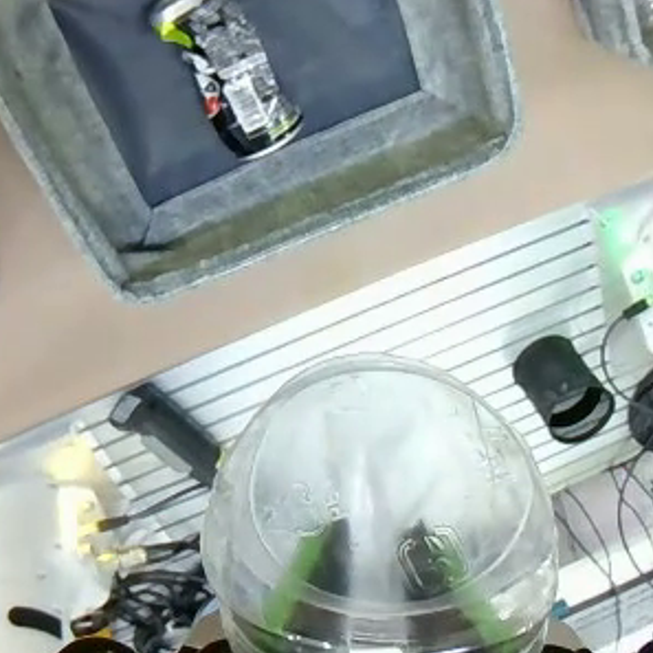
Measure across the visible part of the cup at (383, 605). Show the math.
Physical span ≈ 4.7 cm
Endpoints: (232, 647), (555, 559)
Span in the image = sqrt((555 - 232)^2 + (647 - 559)^2) = 335 px
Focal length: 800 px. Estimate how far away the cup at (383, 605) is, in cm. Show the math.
Distance = focal length * physical span / span in the image = 800 * 4.7 / 335 = 11.2 cm
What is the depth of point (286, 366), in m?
0.825
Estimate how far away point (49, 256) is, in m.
0.541
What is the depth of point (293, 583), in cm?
10.3
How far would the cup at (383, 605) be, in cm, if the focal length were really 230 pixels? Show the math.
Distance = focal length * physical span / span in the image = 230 * 4.7 / 335 = 3.2 cm
